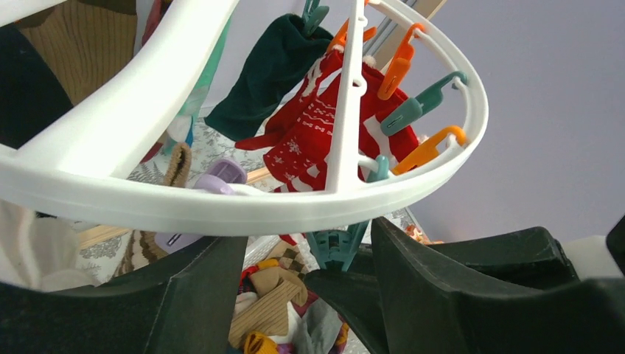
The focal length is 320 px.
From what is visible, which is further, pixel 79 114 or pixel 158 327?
pixel 79 114

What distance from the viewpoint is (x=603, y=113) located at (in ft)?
1.807

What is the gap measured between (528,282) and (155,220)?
173 mm

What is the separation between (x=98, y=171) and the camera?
0.304 ft

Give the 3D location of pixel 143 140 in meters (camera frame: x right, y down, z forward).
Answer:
(-0.058, -0.014, 0.107)

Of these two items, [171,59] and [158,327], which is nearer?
[158,327]

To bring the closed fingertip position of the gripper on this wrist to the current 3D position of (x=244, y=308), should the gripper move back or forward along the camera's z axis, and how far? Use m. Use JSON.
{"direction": "forward", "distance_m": 0.325}

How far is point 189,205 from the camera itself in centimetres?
9.1

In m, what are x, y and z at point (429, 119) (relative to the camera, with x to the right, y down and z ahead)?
(0.288, -0.153, 0.791)

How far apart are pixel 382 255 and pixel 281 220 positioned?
47 millimetres

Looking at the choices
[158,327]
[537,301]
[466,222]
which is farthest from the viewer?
[466,222]

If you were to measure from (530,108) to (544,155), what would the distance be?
0.323 ft

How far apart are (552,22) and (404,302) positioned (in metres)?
0.693

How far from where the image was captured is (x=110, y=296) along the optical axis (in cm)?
4.9

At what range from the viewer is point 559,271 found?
15.2 cm

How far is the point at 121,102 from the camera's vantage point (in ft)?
0.350

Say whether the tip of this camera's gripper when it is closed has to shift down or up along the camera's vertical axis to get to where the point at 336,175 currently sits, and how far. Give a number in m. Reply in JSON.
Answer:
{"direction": "up", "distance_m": 0.020}

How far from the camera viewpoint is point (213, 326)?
0.099 m

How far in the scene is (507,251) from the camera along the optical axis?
16.1cm

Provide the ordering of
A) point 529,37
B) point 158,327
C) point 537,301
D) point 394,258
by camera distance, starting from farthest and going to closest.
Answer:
point 529,37, point 394,258, point 158,327, point 537,301

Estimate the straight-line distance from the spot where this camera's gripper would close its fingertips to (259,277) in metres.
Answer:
0.396

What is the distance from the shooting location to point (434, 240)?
889 millimetres

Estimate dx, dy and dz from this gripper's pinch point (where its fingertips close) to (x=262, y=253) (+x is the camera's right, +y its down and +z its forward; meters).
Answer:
(-0.085, 0.104, 0.385)

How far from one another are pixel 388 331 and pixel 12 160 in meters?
0.128

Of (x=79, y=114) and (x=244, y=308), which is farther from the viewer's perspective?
(x=244, y=308)

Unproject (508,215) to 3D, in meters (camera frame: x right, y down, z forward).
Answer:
(0.448, 0.081, 0.722)

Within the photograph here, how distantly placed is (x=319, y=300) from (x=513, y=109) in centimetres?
54.7
